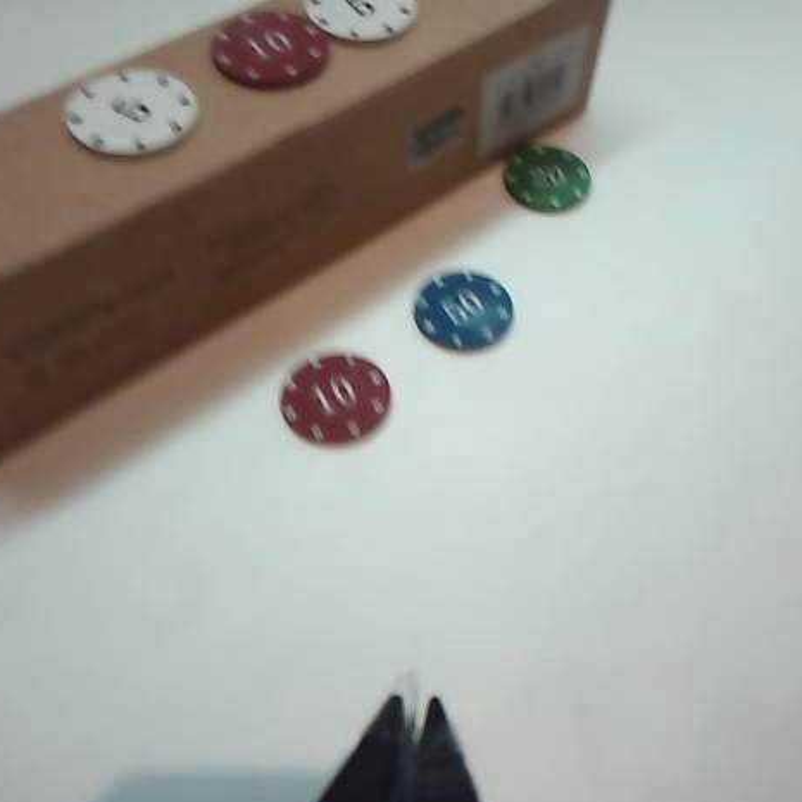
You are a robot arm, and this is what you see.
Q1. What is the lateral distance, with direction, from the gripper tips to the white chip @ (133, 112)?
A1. Left by 10.0cm

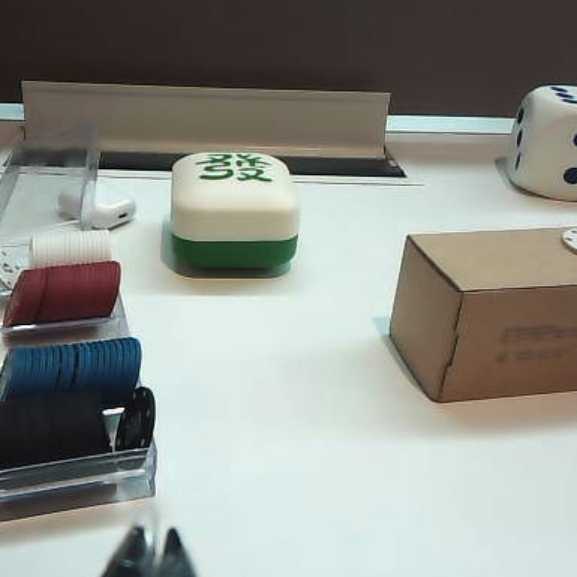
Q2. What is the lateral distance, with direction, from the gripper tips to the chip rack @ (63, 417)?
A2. Left by 5.5cm

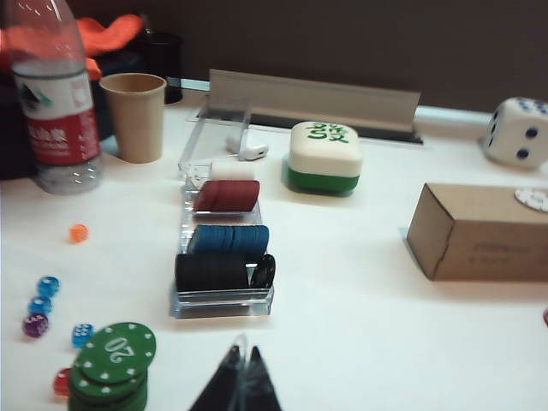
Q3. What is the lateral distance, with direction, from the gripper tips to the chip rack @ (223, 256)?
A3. Left by 3.6cm

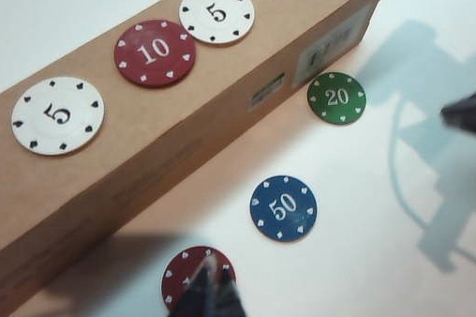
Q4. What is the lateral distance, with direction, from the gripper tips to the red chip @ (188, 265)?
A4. Left by 2.6cm

